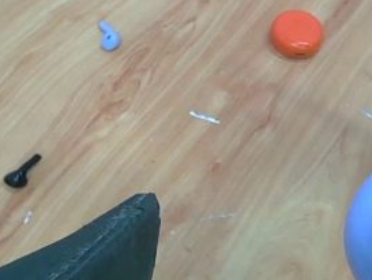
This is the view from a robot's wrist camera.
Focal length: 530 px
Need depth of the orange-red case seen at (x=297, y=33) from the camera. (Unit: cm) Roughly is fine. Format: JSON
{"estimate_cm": 48}
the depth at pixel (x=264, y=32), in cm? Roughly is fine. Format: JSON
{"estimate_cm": 50}
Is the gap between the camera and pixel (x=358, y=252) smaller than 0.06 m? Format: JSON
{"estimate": false}
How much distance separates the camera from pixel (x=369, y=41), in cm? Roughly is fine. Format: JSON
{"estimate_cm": 50}
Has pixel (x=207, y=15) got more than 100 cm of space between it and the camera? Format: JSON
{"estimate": false}
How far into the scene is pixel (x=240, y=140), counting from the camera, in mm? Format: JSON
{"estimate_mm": 443}
